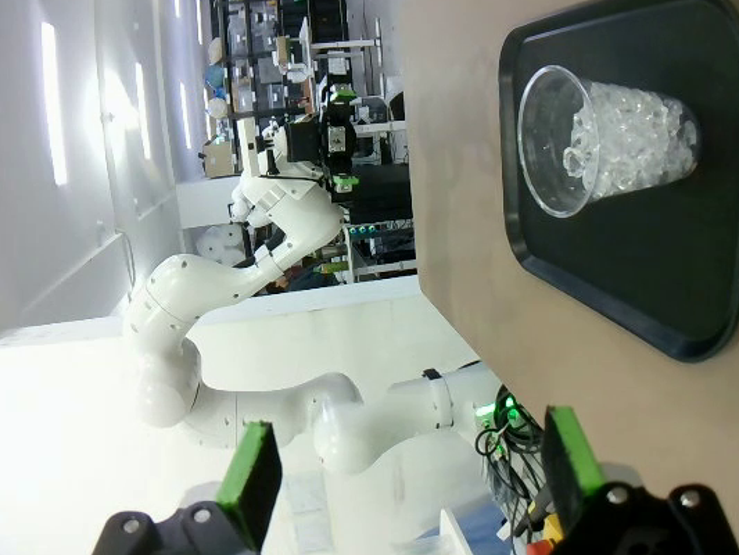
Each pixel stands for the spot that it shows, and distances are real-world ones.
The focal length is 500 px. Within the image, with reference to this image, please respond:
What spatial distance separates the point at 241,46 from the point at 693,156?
5.941 metres

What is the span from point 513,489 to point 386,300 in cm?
116.9

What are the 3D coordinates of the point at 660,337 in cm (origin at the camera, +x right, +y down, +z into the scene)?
(22.2, 4.7, 33.3)

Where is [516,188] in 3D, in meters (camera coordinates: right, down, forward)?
(0.169, -0.103, 0.549)

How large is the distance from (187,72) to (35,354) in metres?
4.719

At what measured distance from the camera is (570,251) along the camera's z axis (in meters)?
0.462

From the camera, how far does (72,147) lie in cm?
312.7

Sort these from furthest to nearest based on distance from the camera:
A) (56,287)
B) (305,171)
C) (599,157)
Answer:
(56,287), (305,171), (599,157)

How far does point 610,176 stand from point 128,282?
4.330 metres

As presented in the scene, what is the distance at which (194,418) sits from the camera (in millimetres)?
782

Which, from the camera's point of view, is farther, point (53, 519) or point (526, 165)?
point (53, 519)

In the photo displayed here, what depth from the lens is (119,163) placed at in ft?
12.948

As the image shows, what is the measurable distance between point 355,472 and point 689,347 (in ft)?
2.043

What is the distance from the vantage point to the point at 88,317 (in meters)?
3.200

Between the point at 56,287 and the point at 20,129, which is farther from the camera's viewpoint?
the point at 56,287

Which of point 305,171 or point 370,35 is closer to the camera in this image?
point 305,171

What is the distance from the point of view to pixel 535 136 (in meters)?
0.311

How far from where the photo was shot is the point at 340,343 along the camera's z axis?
196.1 cm

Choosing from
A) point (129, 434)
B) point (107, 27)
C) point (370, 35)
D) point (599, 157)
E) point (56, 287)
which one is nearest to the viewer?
point (599, 157)

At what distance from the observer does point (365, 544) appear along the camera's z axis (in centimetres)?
226.3

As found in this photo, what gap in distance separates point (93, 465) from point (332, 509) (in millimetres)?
1154

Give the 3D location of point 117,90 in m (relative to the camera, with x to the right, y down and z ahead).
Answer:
(-2.298, -1.688, 3.900)

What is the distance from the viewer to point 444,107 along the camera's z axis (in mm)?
735
